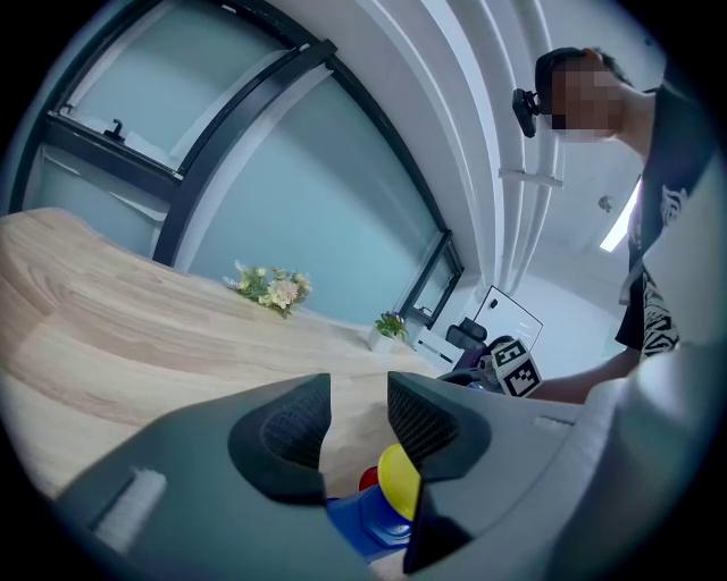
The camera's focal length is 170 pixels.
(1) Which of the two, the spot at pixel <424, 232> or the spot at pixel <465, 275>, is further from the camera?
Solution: spot at pixel <465, 275>
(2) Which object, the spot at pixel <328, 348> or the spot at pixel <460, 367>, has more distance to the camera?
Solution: spot at pixel <460, 367>
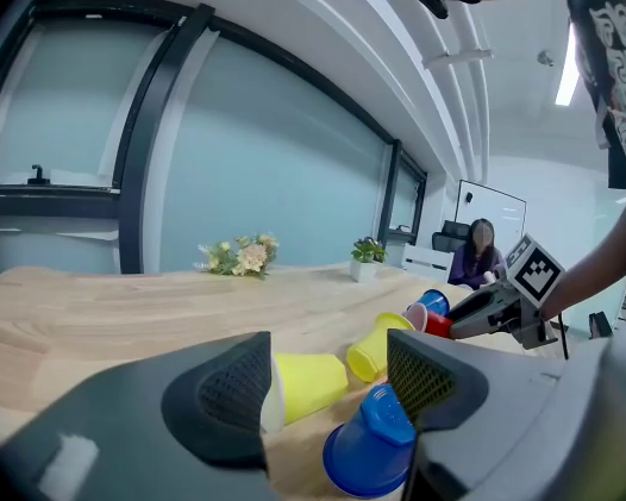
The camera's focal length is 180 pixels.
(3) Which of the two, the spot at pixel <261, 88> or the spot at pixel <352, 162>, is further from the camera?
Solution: spot at pixel <352, 162>
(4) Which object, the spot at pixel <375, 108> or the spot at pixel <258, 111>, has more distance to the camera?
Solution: spot at pixel <375, 108>
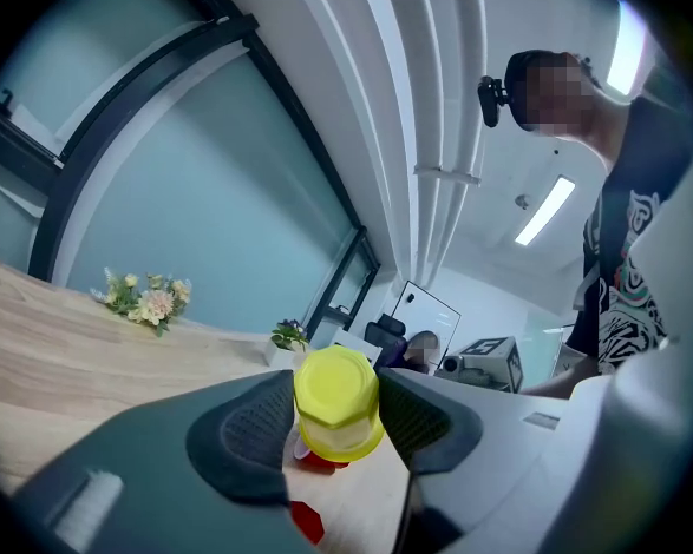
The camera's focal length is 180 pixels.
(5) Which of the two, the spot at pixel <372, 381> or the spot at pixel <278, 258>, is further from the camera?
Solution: spot at pixel <278, 258>
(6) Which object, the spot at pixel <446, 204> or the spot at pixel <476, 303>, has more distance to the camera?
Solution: spot at pixel <476, 303>
